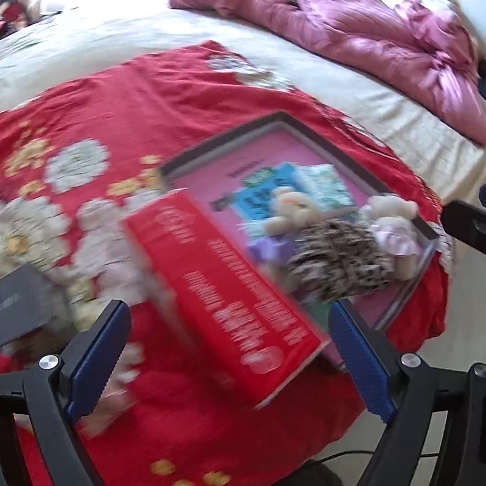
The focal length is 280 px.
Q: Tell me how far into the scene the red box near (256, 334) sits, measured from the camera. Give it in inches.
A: Roughly 7.1 inches
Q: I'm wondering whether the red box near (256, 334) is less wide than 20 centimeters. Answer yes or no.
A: Yes
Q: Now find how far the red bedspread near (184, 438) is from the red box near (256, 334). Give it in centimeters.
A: Roughly 12.7 centimeters
